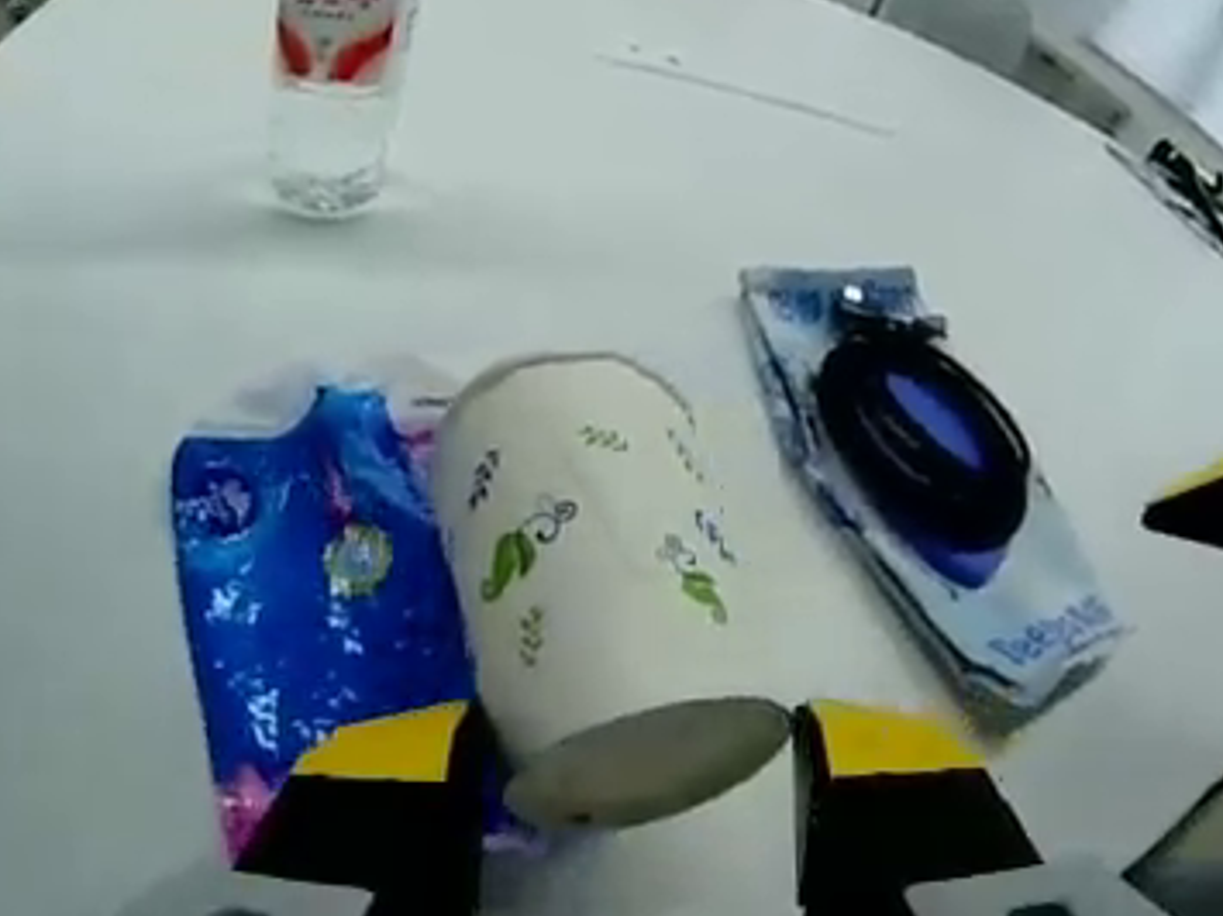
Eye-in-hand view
Pushing the white paper cup over toward the pale blue-lettered pouch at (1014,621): right or left, camera view?
Answer: right
If the image were flipped left-to-right, on which side of the pale blue-lettered pouch would the white paper cup be, right or left?
Answer: right
Does the white paper cup miss out on being the more distant of it and the pale blue-lettered pouch from the lens?
Answer: yes
